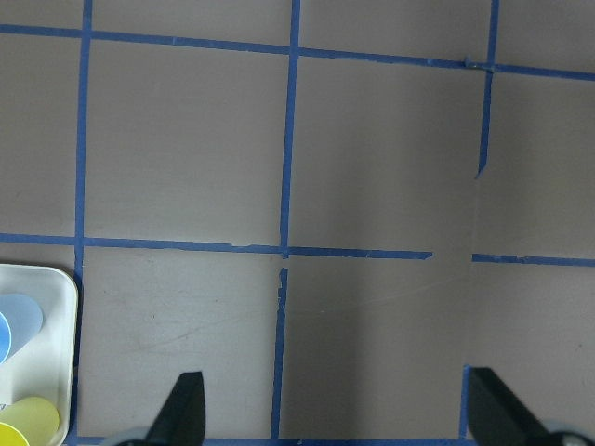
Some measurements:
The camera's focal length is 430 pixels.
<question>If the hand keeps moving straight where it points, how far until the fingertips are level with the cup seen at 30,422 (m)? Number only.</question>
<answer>0.271</answer>
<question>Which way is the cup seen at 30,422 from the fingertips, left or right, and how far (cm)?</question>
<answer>29.9 to the left</answer>
